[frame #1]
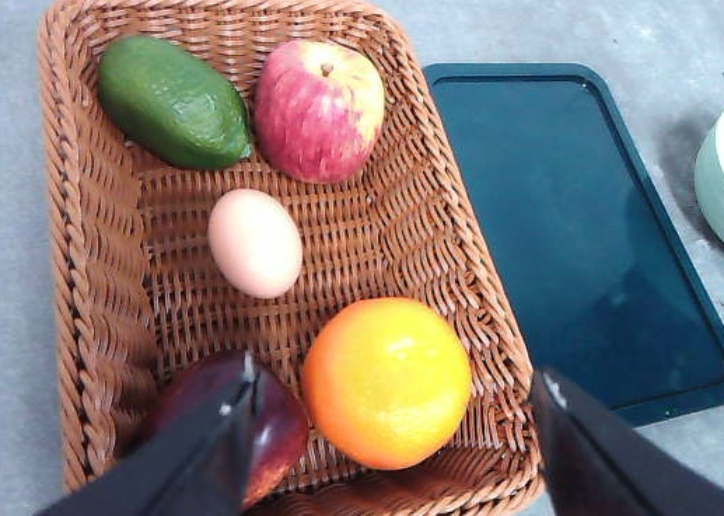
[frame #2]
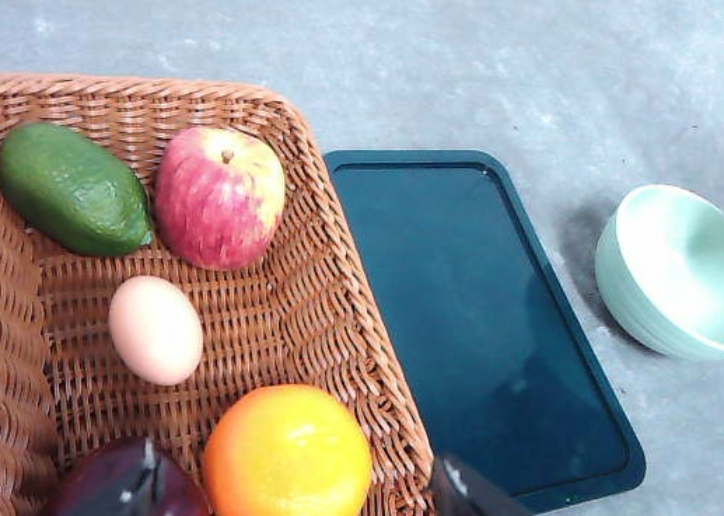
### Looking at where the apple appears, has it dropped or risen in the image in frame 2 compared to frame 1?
dropped

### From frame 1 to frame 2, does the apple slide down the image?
yes

